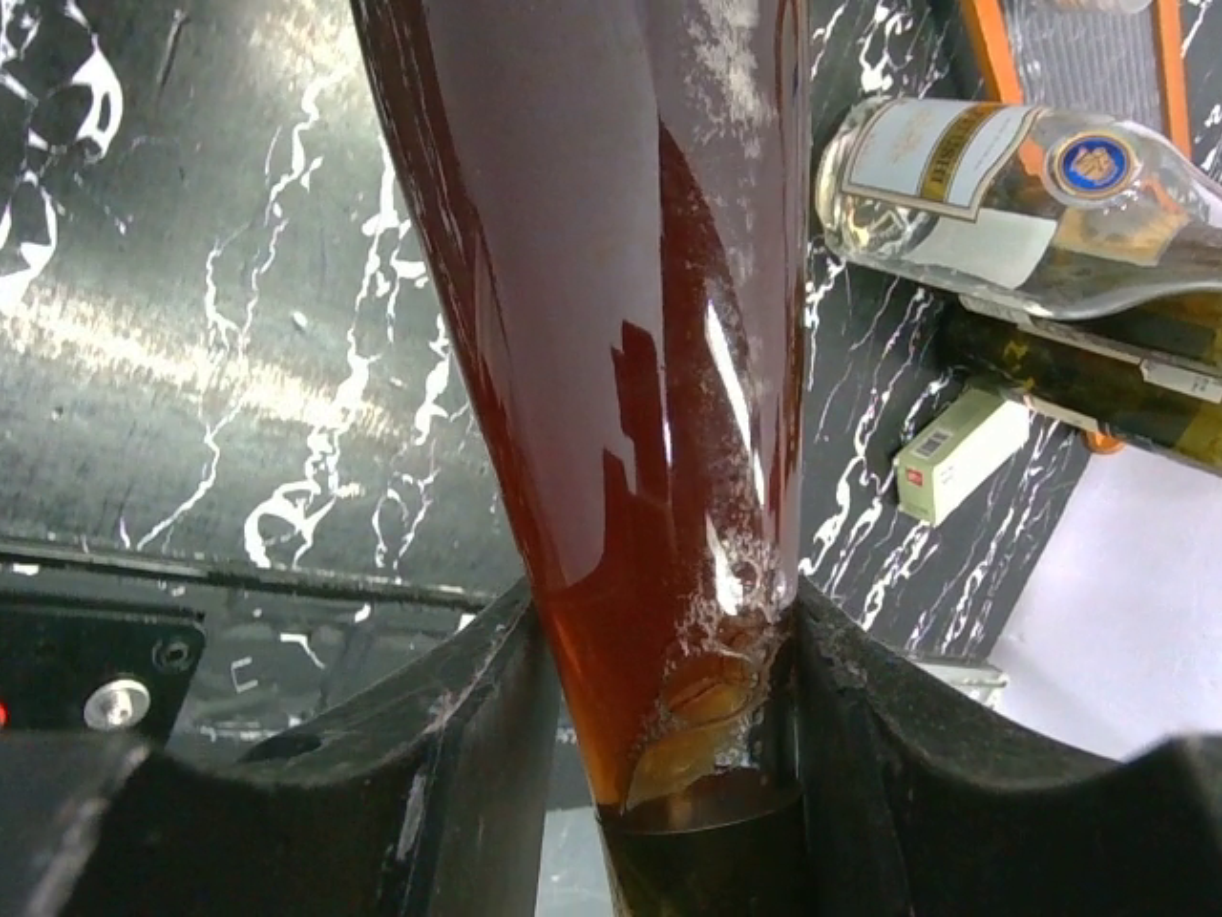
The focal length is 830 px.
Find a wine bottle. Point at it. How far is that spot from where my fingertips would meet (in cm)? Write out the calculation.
Where the fingertips would meet: pixel (670, 565), depth ≈ 14.9 cm
Wine bottle: pixel (1039, 209), depth ≈ 34.3 cm
Forward = object depth − fingertip depth = 34.3 − 14.9 = 19.4 cm
Right of the fingertips ≈ 15.1 cm
Down from the fingertips ≈ -12.5 cm
Straight-line distance = √(forward² + right² + down²) = √(19.4² + 15.1² + (-12.5)²) = 27.6 cm
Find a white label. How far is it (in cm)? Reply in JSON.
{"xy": [1167, 377], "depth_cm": 45.3}
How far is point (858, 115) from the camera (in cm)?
41.9
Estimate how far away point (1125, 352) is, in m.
0.436
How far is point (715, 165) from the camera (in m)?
0.088
